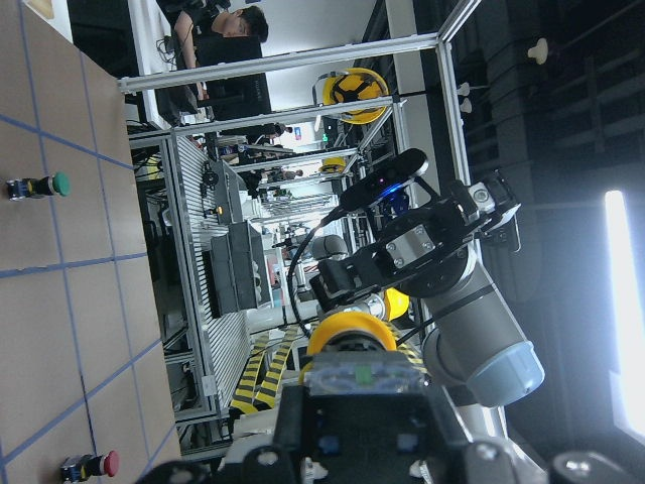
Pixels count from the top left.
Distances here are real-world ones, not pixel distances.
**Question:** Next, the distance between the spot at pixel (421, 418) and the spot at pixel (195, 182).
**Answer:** Between the spot at pixel (421, 418) and the spot at pixel (195, 182), the distance is 220.0 centimeters.

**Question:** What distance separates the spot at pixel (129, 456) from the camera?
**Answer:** The spot at pixel (129, 456) has a depth from the camera of 99.2 centimeters.

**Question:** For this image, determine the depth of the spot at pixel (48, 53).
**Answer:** Measured from the camera, the spot at pixel (48, 53) is 91.9 centimeters away.

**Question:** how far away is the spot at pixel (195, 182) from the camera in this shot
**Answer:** The distance from the camera to the spot at pixel (195, 182) is 220.8 centimeters.

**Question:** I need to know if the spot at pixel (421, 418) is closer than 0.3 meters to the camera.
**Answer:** Yes

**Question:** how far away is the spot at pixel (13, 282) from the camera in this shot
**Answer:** In camera coordinates, the spot at pixel (13, 282) has a depth of 68.7 centimeters.

